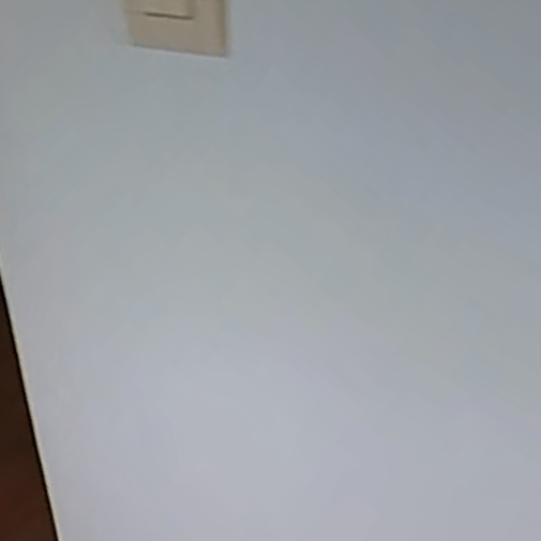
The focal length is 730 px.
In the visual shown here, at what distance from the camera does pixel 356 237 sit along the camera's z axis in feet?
1.61

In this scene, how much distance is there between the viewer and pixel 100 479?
888mm

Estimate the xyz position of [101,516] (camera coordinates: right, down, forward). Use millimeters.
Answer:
(-212, 308, 917)

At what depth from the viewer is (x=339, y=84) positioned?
1.339 ft

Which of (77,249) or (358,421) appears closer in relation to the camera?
(358,421)

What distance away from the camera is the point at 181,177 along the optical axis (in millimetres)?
612

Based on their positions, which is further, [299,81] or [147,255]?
[147,255]

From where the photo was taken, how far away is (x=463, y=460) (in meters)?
0.60

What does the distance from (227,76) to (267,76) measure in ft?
0.17

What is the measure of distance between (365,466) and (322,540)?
0.14 metres

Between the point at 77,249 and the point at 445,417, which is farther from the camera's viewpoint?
the point at 77,249

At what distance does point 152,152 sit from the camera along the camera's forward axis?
2.047 feet

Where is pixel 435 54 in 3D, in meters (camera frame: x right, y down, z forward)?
(0.068, -0.089, 0.297)

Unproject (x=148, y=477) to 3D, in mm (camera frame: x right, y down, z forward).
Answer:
(-143, 242, 856)

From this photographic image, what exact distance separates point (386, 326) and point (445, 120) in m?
0.24

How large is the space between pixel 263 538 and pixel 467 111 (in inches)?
25.42

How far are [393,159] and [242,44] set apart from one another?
0.539 ft

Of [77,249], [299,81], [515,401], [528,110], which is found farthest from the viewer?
[77,249]

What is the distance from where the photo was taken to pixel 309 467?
2.407 feet

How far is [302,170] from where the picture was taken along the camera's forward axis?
19.49 inches

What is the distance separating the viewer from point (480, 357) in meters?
0.49

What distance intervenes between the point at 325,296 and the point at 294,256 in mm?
39

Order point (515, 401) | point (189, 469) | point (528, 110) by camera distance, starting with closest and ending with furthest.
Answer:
point (528, 110) < point (515, 401) < point (189, 469)
